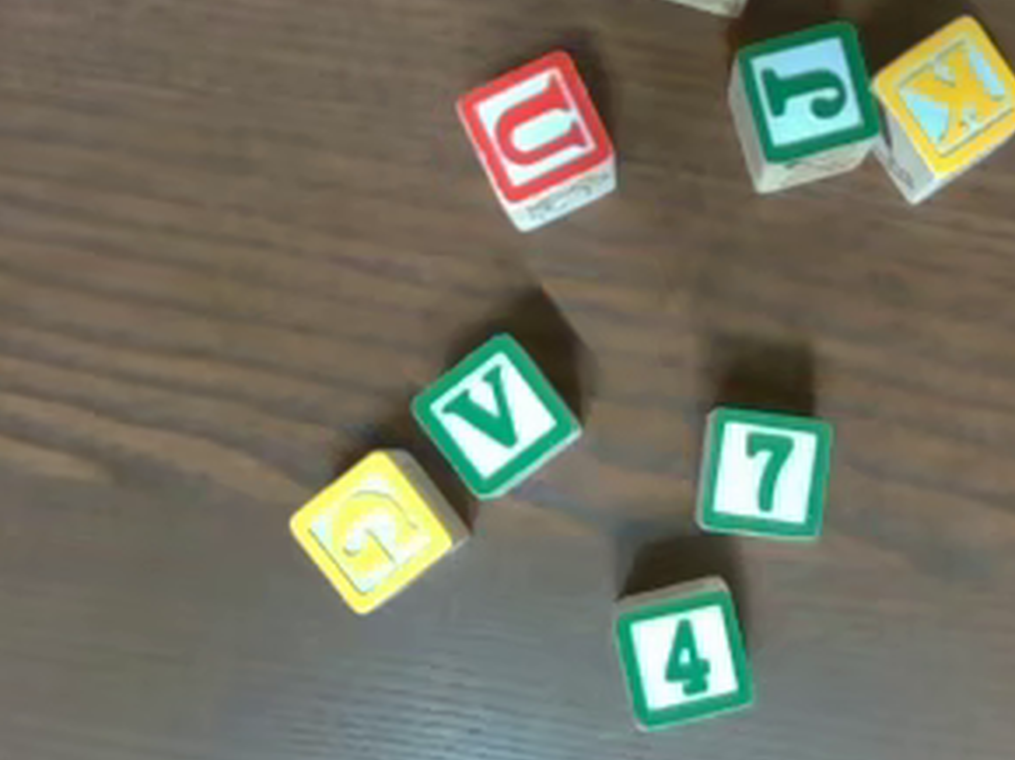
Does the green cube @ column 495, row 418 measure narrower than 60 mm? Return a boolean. True
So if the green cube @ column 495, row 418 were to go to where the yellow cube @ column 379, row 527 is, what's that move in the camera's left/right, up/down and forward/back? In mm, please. Left: 29 mm; down: 27 mm; forward: 1 mm
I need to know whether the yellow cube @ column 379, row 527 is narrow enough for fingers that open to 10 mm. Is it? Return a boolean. False
